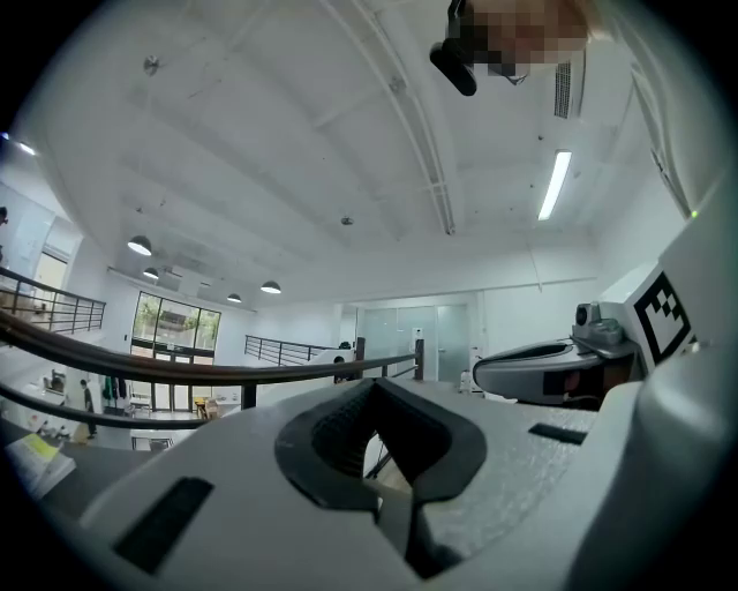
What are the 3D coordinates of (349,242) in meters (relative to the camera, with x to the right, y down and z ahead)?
(-0.505, -1.311, 4.454)

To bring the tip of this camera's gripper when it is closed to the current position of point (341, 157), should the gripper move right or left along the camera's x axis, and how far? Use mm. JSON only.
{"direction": "left", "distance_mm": 416}

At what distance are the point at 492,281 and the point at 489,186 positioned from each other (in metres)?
1.665

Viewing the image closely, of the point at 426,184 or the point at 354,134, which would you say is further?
the point at 426,184

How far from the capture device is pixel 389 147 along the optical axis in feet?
6.589

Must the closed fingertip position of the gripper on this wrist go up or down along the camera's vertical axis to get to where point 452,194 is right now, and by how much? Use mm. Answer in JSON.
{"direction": "up", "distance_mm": 1647}

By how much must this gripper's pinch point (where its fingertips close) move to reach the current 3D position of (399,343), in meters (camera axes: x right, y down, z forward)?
(0.926, 1.505, 5.113)

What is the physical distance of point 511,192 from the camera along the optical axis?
2.227m

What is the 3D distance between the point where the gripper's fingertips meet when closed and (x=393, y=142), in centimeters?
279.5

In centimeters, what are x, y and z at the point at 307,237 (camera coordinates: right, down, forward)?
(-155.5, -140.2, 413.9)

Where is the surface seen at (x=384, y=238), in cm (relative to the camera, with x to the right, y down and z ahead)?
(37.9, -135.9, 421.4)

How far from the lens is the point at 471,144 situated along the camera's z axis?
1695 millimetres

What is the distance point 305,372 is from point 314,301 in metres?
4.356

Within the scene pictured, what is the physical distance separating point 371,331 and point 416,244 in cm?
327.9

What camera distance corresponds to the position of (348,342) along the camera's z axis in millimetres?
5839

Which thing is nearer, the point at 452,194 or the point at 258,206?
the point at 452,194

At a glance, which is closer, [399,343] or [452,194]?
[452,194]

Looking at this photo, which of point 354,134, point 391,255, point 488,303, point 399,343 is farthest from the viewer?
point 399,343

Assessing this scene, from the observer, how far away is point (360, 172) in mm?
2475

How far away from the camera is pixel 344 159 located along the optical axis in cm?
224.7

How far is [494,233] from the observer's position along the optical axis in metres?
3.051

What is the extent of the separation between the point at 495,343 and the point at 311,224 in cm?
446.5

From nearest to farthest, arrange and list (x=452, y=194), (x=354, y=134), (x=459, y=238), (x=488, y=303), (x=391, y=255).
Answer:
(x=354, y=134), (x=452, y=194), (x=488, y=303), (x=459, y=238), (x=391, y=255)

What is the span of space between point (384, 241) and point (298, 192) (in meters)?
2.273

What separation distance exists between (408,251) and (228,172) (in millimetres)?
3944

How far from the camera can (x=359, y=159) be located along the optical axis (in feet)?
7.395

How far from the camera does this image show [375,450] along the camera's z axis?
132.3 centimetres
